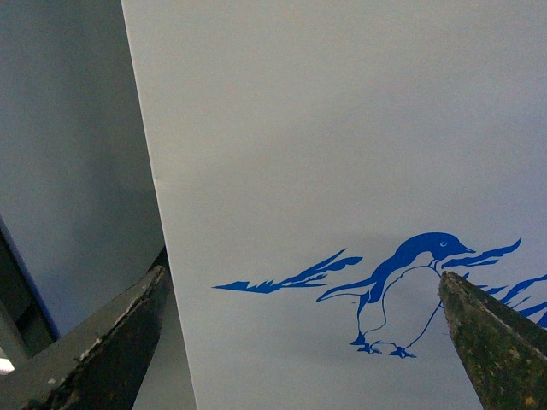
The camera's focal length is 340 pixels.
Question: So how far away from us is the point at 313,231 in this picture?
A. 22.4 centimeters
B. 14.4 centimeters
Answer: A. 22.4 centimeters

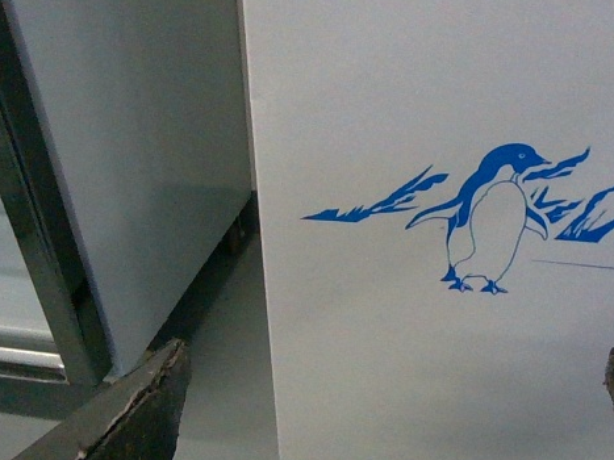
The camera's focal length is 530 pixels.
Question: So how far away from us is the point at 383,305 in this picture?
A. 69.9 centimeters
B. 40.9 centimeters
Answer: B. 40.9 centimeters

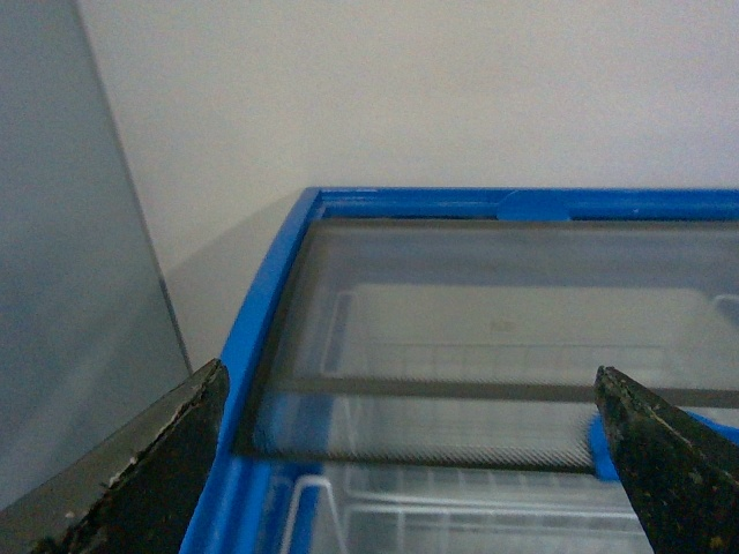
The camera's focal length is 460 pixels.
Question: So how far away from us is the point at 122,189 in this picture?
A. 57.0 centimeters
B. 37.9 centimeters
C. 25.2 centimeters
Answer: A. 57.0 centimeters

